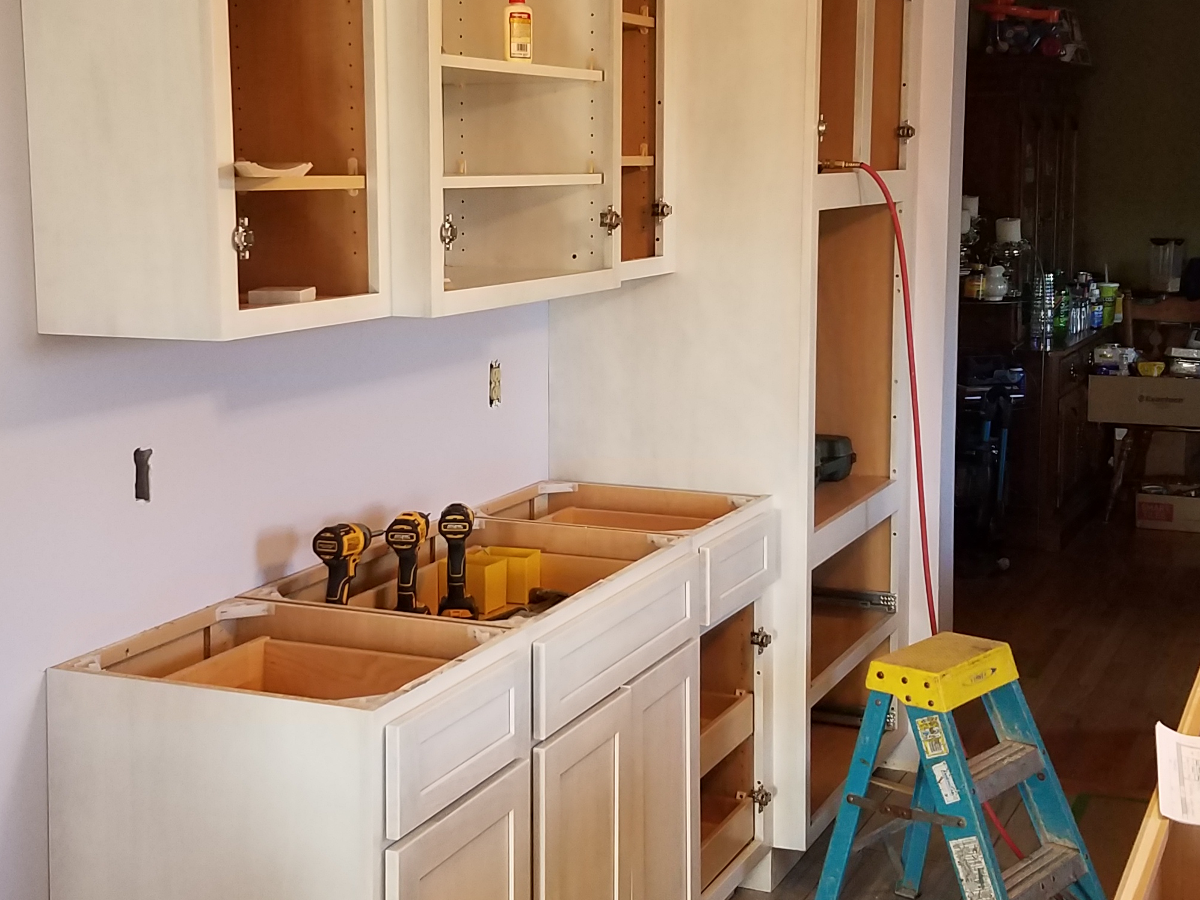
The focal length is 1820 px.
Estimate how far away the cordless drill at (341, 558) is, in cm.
303.3
